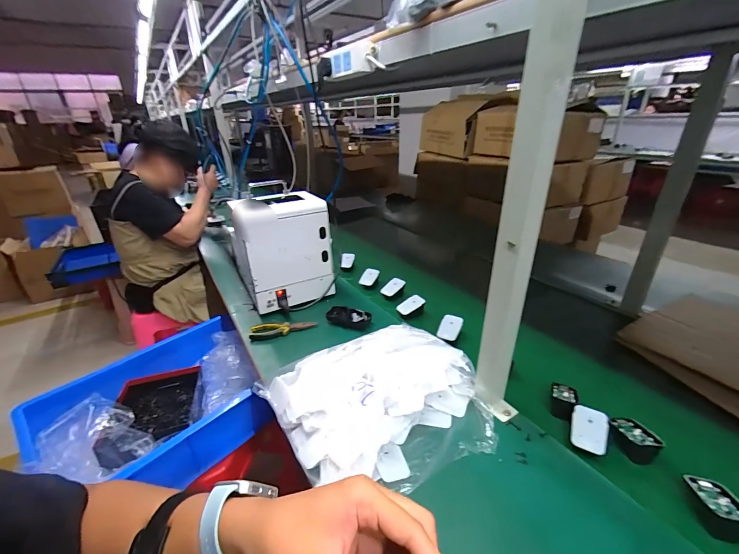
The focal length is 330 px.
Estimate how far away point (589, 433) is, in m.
0.507
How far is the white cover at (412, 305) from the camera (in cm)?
85.2
